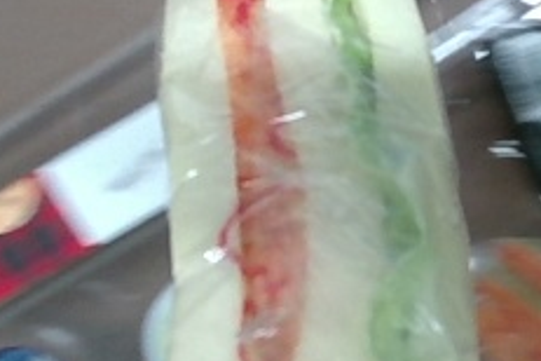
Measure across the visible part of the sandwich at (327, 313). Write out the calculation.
Physical size ≈ 3.6 cm
Edge pixels: (171, 315), (473, 313)
Size in pixels = sqrt((473 - 171)^2 + (315 - 313)^2) = 302 px
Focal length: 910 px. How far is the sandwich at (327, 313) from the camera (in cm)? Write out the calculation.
Depth = focal length * physical size / size in pixels = 910 * 3.6 / 302 = 10.8 cm
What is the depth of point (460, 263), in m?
0.12
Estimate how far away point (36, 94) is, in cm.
48.8
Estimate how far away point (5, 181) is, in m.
0.49
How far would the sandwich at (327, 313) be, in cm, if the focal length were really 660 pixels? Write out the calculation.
Depth = focal length * physical size / size in pixels = 660 * 3.6 / 302 = 7.9 cm
